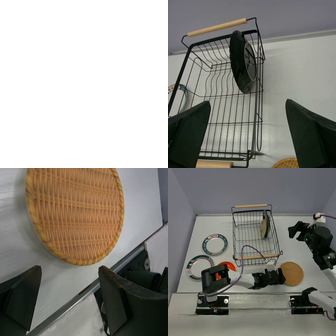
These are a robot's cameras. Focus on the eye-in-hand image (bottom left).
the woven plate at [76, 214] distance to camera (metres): 0.195
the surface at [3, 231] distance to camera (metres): 0.144
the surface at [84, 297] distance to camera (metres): 0.228
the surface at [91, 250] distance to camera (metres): 0.213
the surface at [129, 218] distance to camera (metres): 0.307
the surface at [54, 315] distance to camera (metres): 0.194
